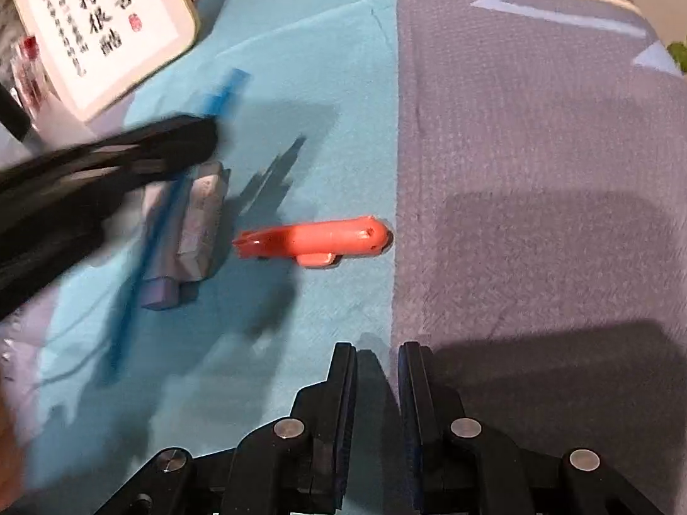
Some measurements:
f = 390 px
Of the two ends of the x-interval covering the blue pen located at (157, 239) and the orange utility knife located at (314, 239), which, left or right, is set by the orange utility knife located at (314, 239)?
right
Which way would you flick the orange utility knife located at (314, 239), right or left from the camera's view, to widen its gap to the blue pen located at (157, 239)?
right
